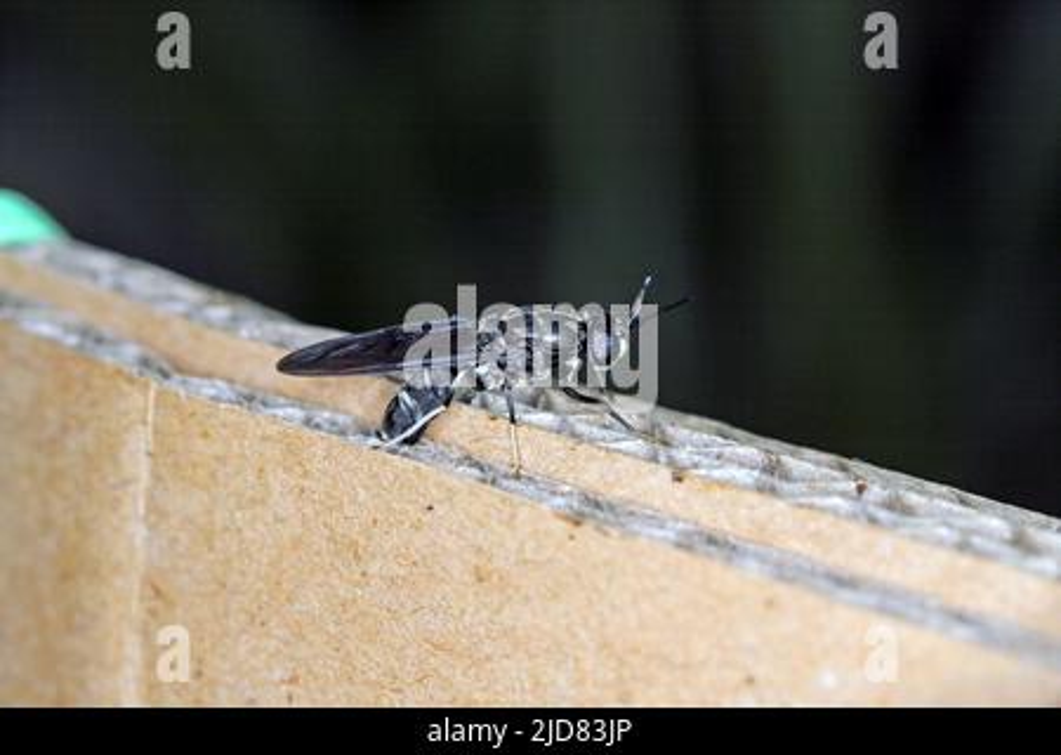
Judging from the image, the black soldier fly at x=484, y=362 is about 2 centimeters long.
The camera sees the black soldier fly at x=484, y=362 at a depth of 13 centimeters.
